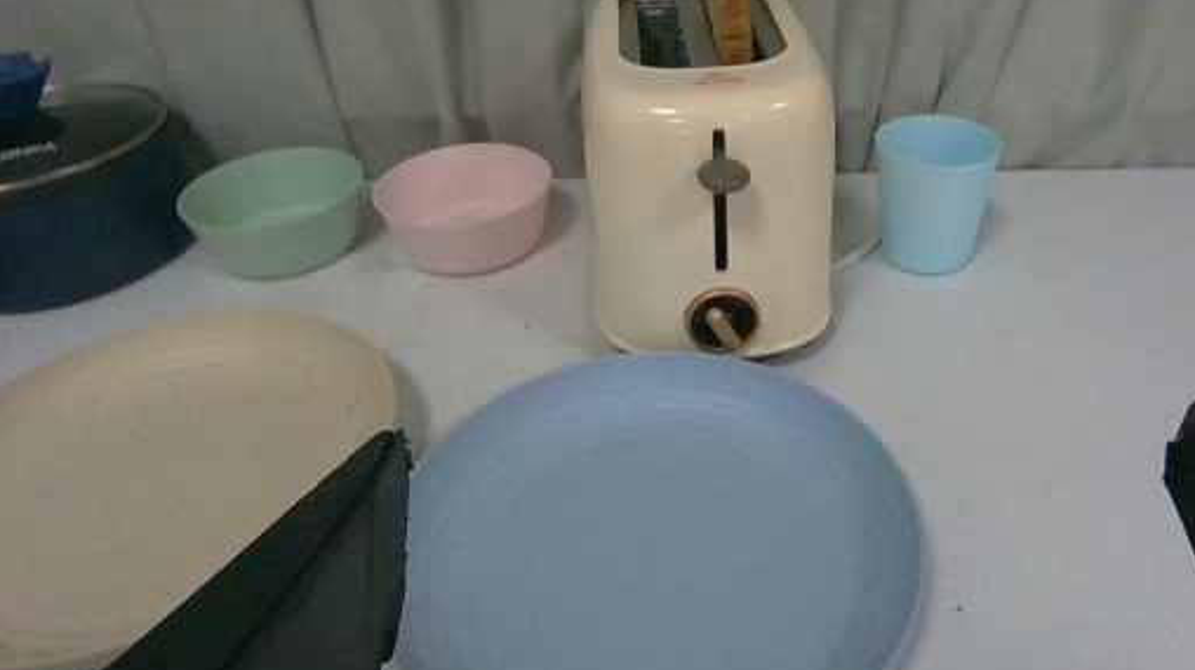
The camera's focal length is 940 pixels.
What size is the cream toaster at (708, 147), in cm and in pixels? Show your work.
Real size ~ 18.6 cm
Edge pixels: (708, 22), (708, 351)
Apparent size = 351 - 22 = 329 px
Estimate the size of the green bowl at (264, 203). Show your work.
Real size ~ 10.2 cm
Edge pixels: (194, 230), (357, 197)
Apparent size = sqrt((357 - 194)**2 + (230 - 197)**2) = 166 px
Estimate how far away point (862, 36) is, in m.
0.644
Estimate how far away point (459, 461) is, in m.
0.441
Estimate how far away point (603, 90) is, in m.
0.466
